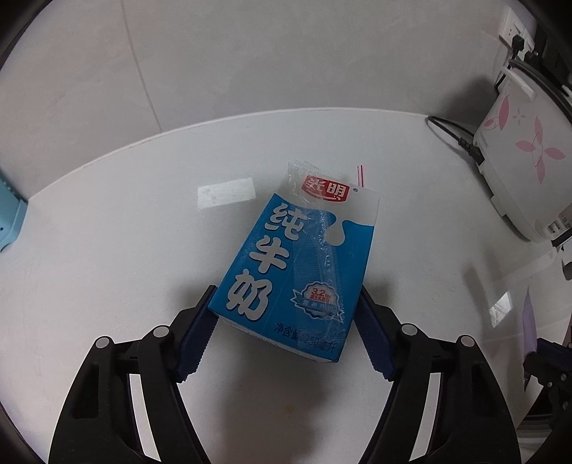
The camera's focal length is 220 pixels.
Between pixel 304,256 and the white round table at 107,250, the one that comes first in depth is pixel 304,256.
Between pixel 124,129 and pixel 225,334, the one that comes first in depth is pixel 225,334.
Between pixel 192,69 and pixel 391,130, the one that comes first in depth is pixel 192,69.
